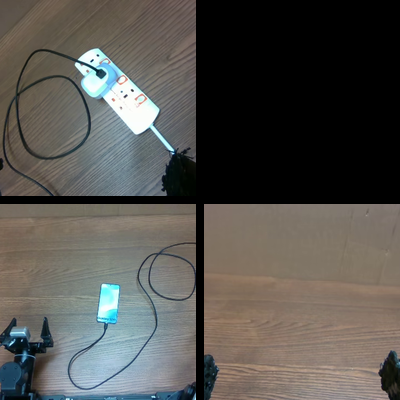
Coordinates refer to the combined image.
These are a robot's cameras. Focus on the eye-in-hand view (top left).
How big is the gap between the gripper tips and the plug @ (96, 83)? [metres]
0.252 metres
